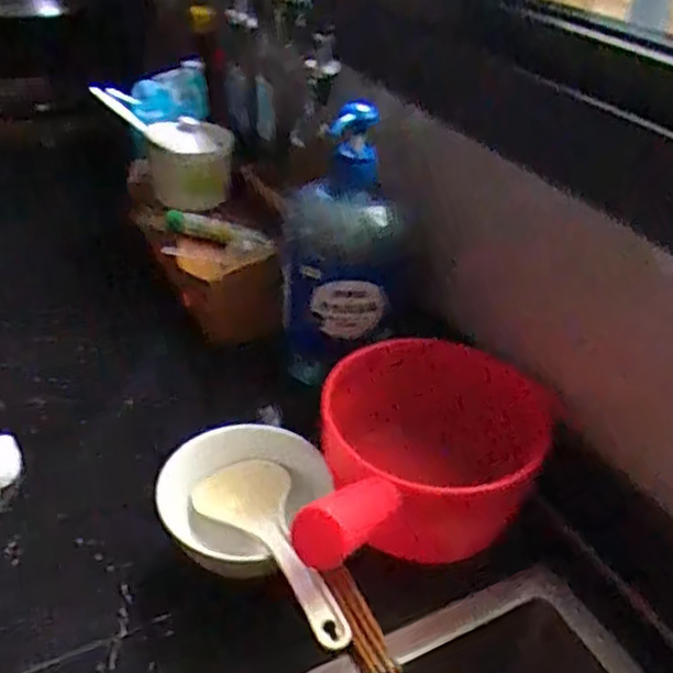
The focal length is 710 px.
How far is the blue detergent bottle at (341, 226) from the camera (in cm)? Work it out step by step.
Edge pixels: (343, 105), (341, 357)
Physical size ~ 23.4 cm
Size in the image = sqrt((343 - 341)**2 + (357 - 105)**2) = 252 px
Depth = focal length * physical size / size in the image = 710 * 23.4 / 252 = 65.9 cm
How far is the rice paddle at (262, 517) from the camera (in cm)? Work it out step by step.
Edge pixels: (200, 480), (352, 640)
Physical size ~ 15.0 cm
Size in the image = sqrt((352 - 200)**2 + (640 - 480)**2) = 221 px
Depth = focal length * physical size / size in the image = 710 * 15.0 / 221 = 48.2 cm
